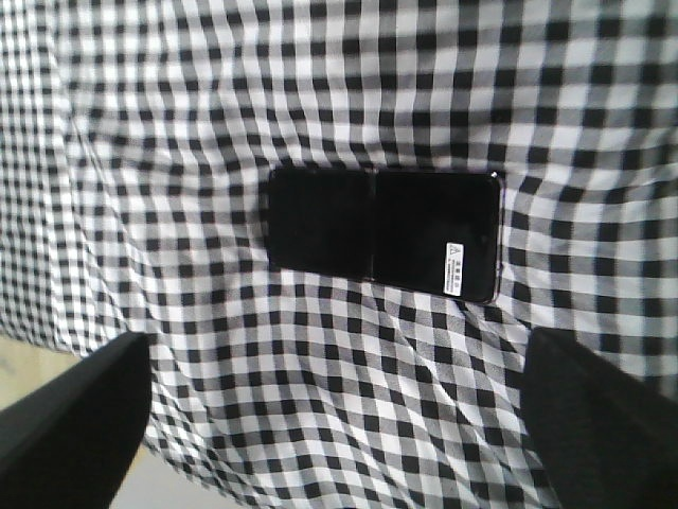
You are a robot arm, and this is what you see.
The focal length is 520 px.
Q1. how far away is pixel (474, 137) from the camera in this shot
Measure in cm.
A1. 29 centimeters

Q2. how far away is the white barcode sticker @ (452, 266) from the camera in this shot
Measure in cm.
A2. 31 centimeters

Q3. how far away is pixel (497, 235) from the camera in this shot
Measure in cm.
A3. 29 centimeters

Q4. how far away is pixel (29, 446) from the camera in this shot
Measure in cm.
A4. 7 centimeters

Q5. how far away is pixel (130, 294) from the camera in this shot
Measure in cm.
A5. 40 centimeters

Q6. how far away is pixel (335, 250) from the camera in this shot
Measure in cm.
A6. 35 centimeters

